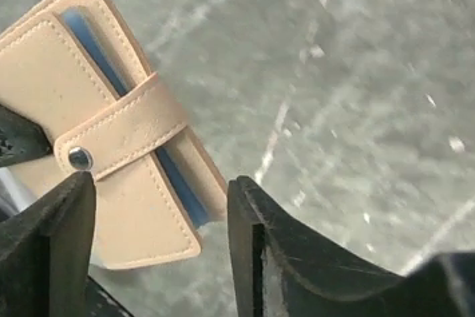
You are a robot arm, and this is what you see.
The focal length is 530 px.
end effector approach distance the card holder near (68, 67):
5 centimetres
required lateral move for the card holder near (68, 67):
left
